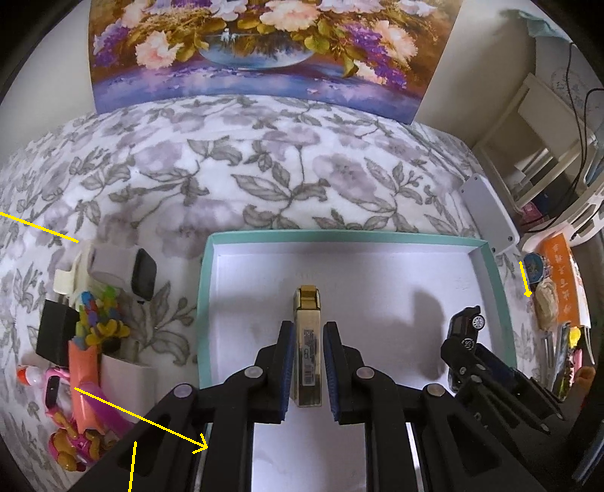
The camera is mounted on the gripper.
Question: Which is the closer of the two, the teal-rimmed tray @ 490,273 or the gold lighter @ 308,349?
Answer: gold lighter

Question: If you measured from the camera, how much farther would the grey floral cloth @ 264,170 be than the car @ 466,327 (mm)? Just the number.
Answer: 77

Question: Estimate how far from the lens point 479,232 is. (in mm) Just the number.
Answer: 259

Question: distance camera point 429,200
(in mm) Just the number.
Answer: 255

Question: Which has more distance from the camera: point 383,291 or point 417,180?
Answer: point 417,180

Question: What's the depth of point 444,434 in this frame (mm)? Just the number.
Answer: 44

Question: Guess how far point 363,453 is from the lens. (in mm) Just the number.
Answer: 132

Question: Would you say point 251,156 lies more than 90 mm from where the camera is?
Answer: Yes

